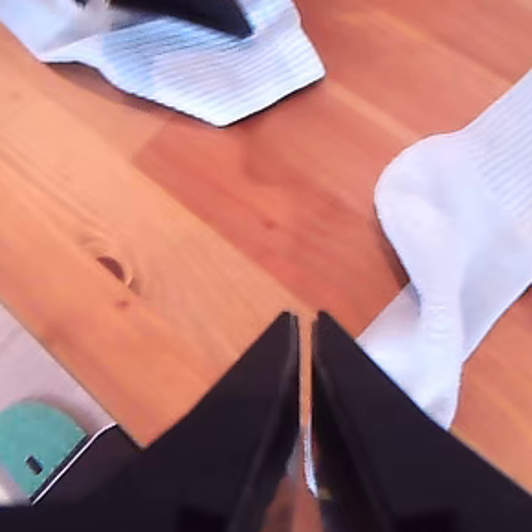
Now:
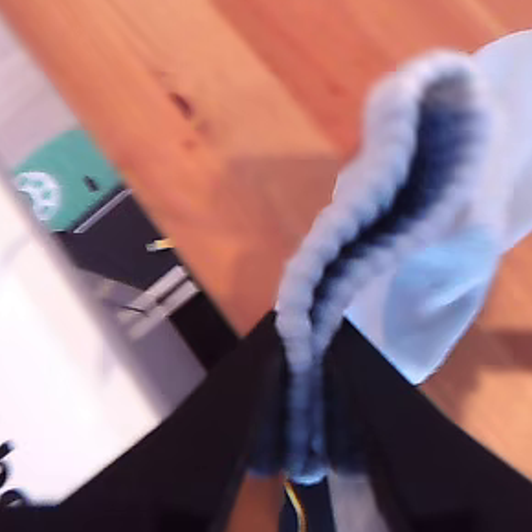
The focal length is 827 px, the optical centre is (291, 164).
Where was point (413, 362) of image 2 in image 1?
hidden
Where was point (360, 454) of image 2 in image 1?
on the gripper
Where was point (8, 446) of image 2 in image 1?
out of view
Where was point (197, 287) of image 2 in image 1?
hidden
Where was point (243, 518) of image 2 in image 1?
on the gripper
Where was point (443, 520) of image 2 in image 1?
on the gripper
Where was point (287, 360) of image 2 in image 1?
on the gripper
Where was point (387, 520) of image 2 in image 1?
on the gripper
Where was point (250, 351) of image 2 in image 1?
on the gripper
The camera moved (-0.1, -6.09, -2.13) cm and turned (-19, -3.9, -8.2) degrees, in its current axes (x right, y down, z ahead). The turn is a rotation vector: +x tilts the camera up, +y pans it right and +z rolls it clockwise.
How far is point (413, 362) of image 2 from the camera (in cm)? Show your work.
Same point in image 1: hidden, so can't triangulate
Depth by eye ≈ 33.7 cm
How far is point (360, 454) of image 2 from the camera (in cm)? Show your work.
Same point in image 1: it moves with the camera, so can't triangulate
Depth by eye ≈ 9.3 cm
